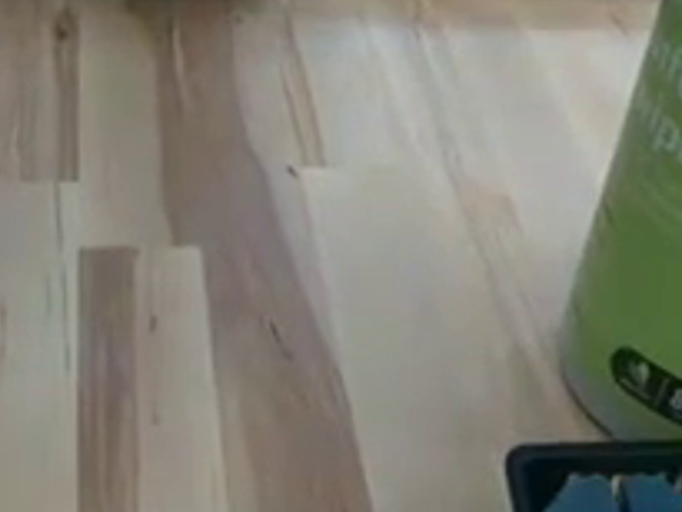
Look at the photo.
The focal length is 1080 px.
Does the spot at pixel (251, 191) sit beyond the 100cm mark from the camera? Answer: no
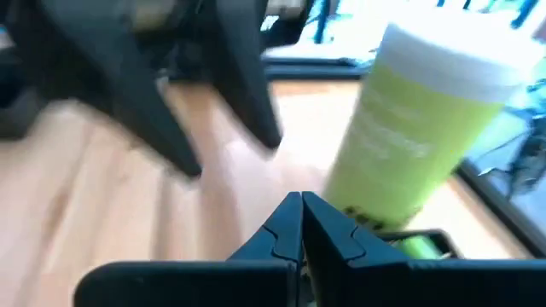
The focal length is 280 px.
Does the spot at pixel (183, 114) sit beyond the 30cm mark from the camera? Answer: yes
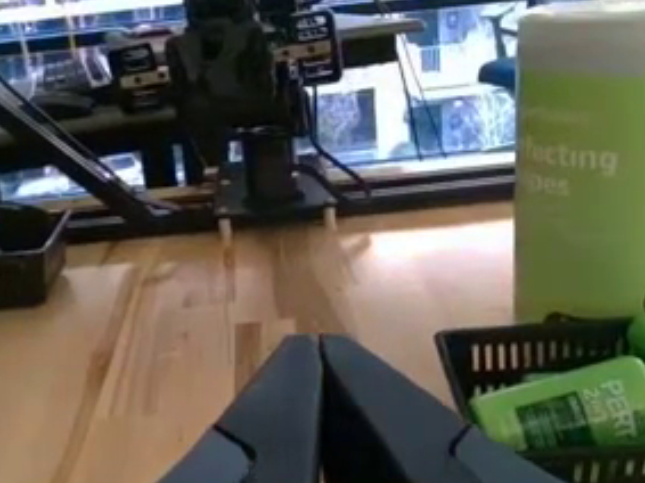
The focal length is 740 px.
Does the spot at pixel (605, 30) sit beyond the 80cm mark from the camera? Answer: no
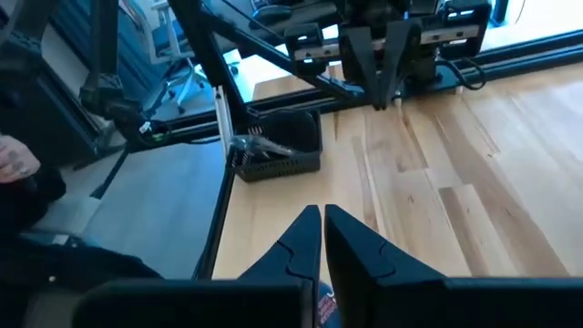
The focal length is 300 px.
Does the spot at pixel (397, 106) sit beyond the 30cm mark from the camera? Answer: yes
